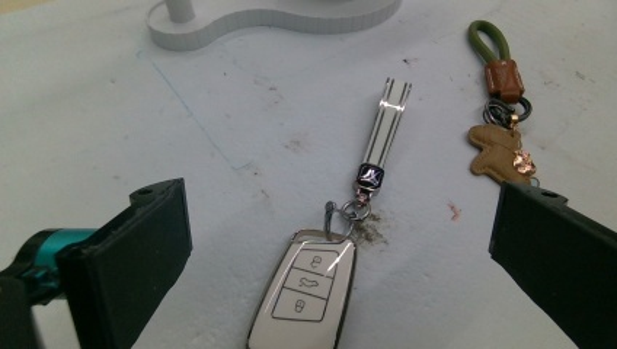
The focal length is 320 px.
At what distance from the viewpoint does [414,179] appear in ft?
0.66

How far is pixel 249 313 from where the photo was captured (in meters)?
0.15

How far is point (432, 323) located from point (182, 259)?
0.418 ft

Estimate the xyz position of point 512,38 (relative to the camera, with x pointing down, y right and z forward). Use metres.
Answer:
(-0.124, 0.186, 0.285)

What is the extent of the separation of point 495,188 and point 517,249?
0.13 metres

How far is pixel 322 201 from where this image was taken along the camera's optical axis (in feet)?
0.62

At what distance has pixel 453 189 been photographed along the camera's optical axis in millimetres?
197

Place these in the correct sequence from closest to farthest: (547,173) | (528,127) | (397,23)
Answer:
1. (547,173)
2. (528,127)
3. (397,23)

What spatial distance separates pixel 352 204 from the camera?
0.18 m

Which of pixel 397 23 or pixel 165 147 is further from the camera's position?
pixel 397 23

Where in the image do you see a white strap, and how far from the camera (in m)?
(390, 124), 0.203 m

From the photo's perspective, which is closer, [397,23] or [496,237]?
[496,237]

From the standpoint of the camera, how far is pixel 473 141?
8.41 inches

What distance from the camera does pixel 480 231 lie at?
0.18 metres

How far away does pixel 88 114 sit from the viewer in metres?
0.22

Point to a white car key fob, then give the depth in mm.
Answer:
[304,290], 147 mm

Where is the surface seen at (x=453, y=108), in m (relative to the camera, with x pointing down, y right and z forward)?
(-0.049, 0.108, 0.235)

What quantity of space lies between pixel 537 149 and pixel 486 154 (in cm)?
4.4

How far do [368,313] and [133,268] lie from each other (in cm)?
12.3
